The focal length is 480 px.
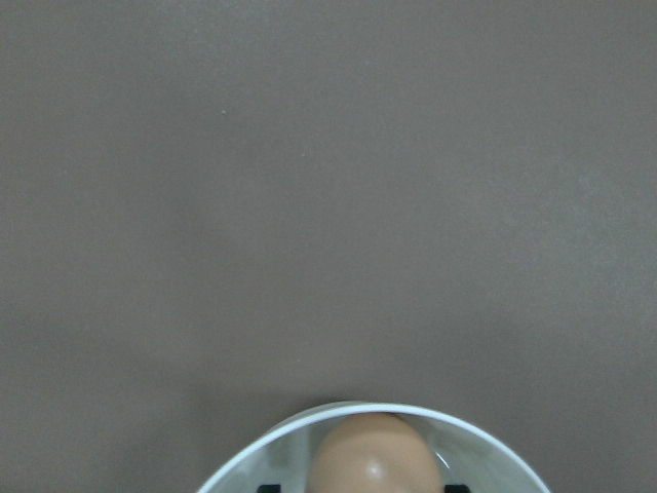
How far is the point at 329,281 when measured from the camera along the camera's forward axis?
0.565ft

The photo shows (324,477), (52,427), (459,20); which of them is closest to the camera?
(324,477)

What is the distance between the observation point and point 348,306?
17.3 cm

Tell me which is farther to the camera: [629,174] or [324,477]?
[629,174]

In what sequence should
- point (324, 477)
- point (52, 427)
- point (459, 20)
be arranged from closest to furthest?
point (324, 477), point (52, 427), point (459, 20)

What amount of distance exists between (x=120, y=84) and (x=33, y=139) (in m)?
0.04

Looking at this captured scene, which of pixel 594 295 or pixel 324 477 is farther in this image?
pixel 594 295

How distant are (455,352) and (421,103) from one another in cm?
9.4

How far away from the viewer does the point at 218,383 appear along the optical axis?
167mm

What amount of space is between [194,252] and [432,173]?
0.299ft

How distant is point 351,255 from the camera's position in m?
0.17

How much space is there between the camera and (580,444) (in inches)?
7.08

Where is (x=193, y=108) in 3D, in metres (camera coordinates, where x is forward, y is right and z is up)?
(0.170, -0.048, 0.050)

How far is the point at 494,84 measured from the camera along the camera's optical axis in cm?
18.2

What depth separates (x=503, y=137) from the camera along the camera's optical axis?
0.18 meters

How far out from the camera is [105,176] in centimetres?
16.5

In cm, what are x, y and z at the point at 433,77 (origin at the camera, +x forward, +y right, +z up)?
(17.9, 3.9, 6.5)

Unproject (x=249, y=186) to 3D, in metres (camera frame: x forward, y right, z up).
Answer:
(0.171, -0.028, 0.022)

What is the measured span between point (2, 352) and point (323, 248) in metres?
0.11

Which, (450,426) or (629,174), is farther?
(629,174)

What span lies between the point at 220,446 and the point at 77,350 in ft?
0.19

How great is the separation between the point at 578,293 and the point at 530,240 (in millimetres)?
28

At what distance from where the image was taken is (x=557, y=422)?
0.588 ft
